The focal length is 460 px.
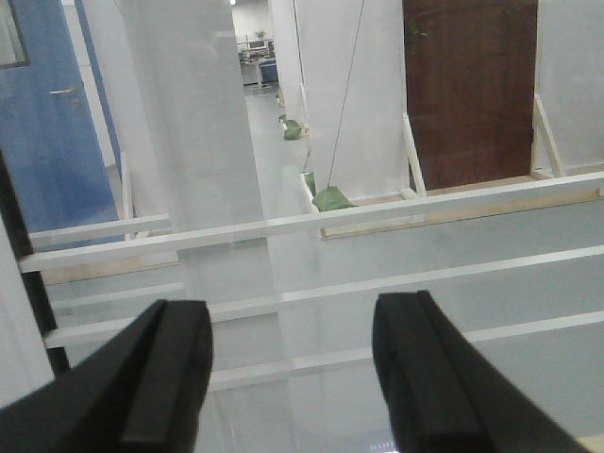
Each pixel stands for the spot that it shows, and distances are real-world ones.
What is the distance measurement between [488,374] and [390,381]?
21 millimetres

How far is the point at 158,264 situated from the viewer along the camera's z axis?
37.2 centimetres

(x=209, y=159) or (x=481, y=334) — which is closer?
(x=209, y=159)

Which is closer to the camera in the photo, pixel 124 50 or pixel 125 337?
pixel 125 337

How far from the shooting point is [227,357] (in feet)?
1.30

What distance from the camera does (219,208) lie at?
0.35 meters

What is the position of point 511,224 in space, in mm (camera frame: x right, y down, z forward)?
(177, 14, 377)

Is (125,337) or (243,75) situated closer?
(125,337)

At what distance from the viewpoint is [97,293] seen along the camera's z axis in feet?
1.29

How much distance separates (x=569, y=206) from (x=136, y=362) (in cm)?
38.1

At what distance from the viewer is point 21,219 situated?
418 mm

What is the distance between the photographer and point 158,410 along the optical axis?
3.14 inches

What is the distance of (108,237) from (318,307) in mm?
189

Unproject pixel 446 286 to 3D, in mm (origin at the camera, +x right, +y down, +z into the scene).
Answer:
(131, 67, 394)

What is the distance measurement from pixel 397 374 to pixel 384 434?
45.9cm

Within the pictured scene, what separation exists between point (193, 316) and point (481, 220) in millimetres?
320

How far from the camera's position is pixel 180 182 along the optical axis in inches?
13.56

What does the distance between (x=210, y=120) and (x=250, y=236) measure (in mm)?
93

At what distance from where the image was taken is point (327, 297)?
0.39m

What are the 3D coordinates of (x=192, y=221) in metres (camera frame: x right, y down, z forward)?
(-0.076, 0.011, 0.357)

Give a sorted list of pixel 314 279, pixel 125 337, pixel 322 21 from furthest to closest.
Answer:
pixel 314 279
pixel 322 21
pixel 125 337

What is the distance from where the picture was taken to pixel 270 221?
365 millimetres

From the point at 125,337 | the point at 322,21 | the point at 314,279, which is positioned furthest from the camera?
the point at 314,279
